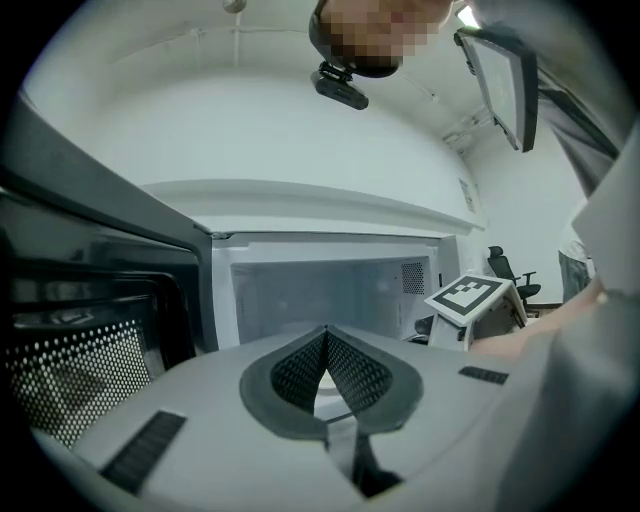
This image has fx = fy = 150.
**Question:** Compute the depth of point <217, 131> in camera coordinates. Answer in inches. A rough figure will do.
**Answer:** 26 in

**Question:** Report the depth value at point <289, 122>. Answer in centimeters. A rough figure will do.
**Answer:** 82 cm

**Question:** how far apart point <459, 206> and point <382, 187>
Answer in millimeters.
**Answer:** 1355 mm

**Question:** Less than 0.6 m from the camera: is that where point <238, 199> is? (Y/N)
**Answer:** N

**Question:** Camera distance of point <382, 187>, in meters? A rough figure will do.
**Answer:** 0.99 m

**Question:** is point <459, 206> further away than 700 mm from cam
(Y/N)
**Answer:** Y

